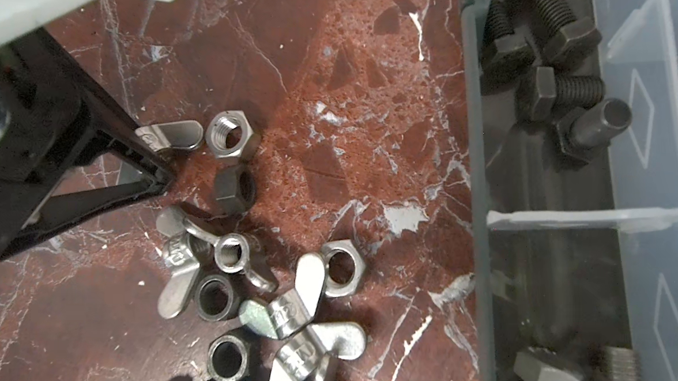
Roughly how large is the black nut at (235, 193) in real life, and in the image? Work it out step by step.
Physical span ≈ 2.3 cm
Edges: (233, 165), (237, 214)
Span in the image = √((237 - 233)² + (214 - 165)²) = 49 px
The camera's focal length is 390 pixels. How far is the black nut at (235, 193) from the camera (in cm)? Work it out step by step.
Distance from the camera = focal length × physical span / span in the image = 390 × 2.3 / 49 = 18.3 cm
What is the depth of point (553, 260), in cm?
17.6
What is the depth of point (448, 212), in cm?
18.8
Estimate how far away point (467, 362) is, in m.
0.174
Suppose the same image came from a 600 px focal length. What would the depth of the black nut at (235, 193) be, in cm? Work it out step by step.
Distance from the camera = focal length × physical span / span in the image = 600 × 2.3 / 49 = 28.2 cm
